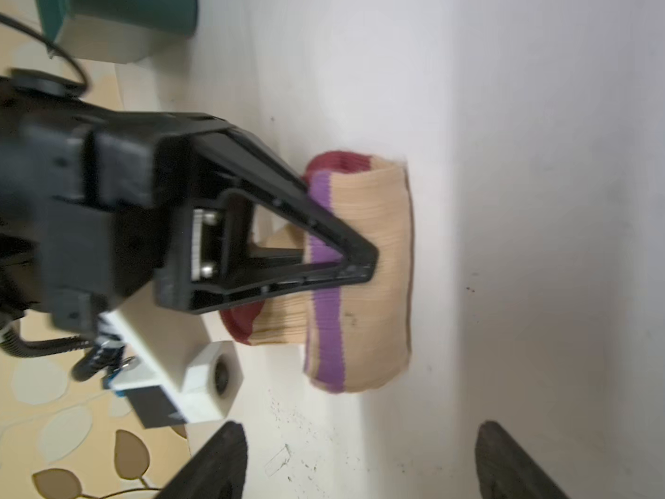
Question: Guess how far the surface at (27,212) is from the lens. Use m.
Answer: 0.122 meters.

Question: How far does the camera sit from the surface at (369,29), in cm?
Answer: 14.4 centimeters.

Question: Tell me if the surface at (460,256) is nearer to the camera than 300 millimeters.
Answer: Yes.

